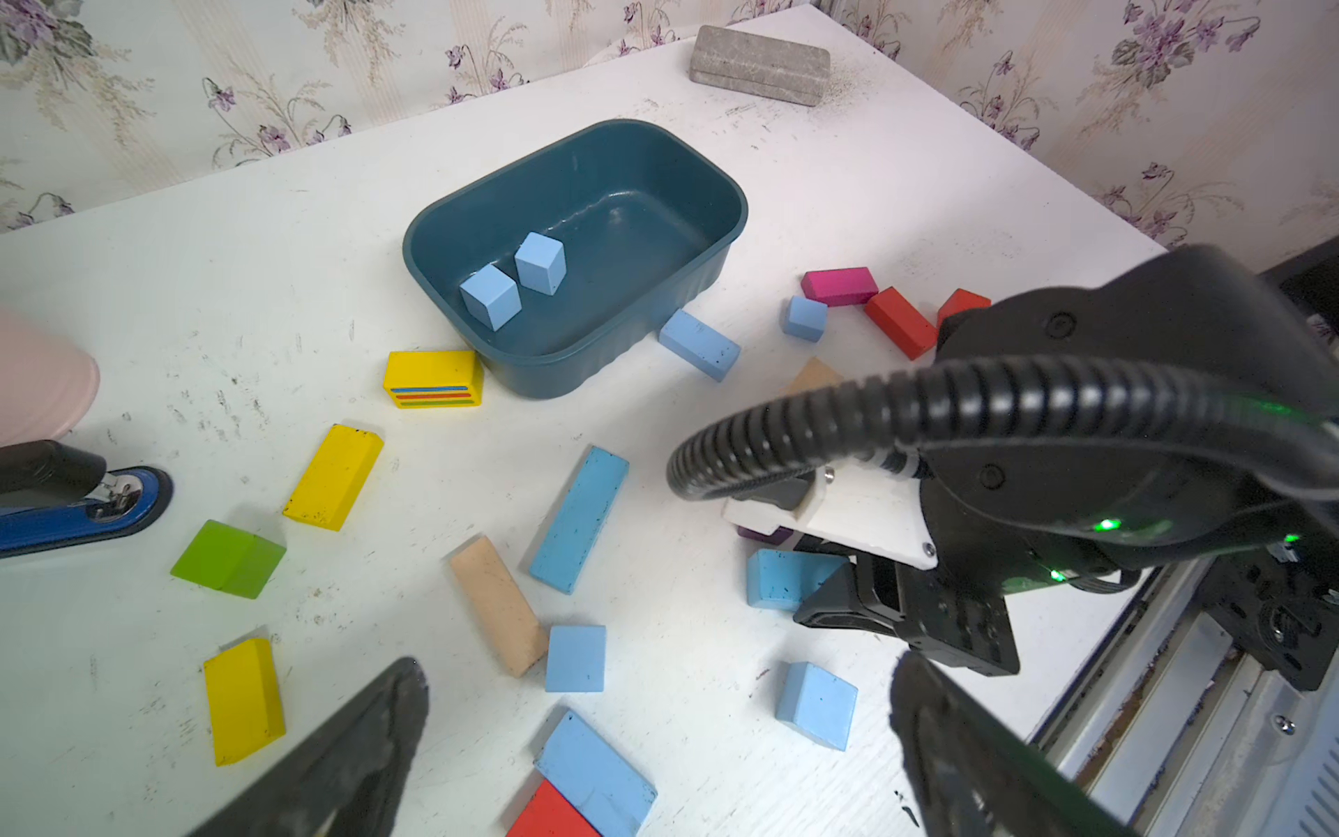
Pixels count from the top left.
From where the camera stands, is the slab @ (595, 771) or the small cube @ (804, 317) closer?
=> The slab.
From where the camera stands, is the oblong brick @ (699, 344) or the square block @ (575, 659) closer?
=> The square block.
From where the camera stands, is the long flat brick @ (577, 517) or the chunky cube @ (817, 704) closer?
=> The chunky cube.
0.64 inches of clearance, enough for the square block @ (575, 659)? Answer yes or no.
=> No.
